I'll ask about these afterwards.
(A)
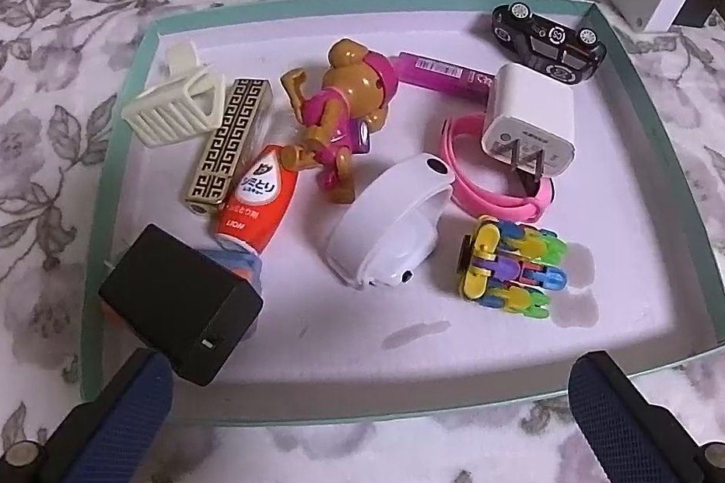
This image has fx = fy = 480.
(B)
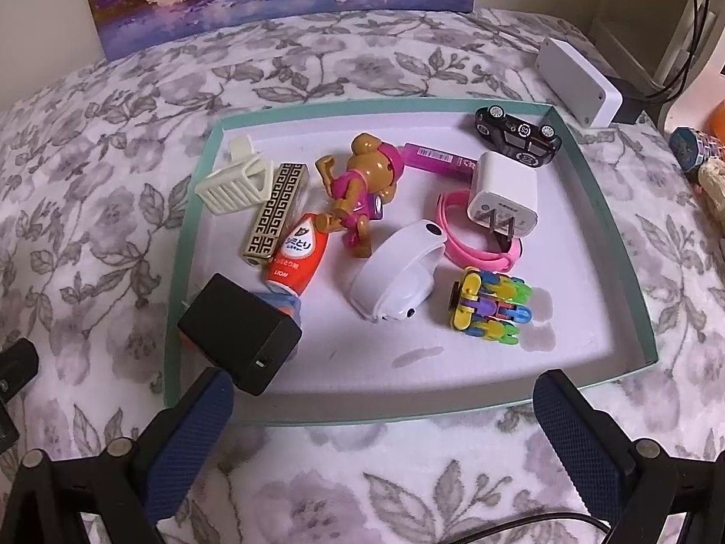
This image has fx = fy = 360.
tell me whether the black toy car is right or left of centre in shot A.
Right.

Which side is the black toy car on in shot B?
Right.

